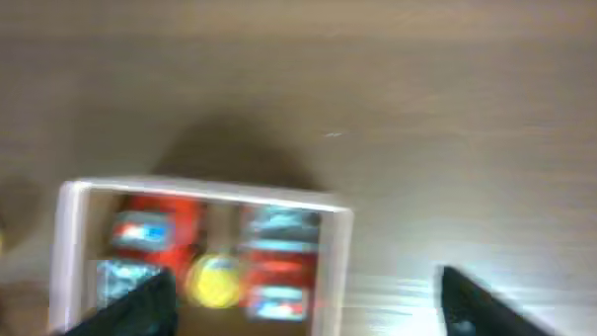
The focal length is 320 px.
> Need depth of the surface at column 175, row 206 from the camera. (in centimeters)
Approximately 27 cm.
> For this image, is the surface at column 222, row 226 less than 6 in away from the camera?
No
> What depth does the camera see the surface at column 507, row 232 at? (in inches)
Depth: 12 in.
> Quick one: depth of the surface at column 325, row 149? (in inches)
12 in or so.
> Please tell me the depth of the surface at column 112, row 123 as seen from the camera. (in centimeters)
It's 31 cm away.
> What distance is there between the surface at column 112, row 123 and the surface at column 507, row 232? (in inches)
16 in
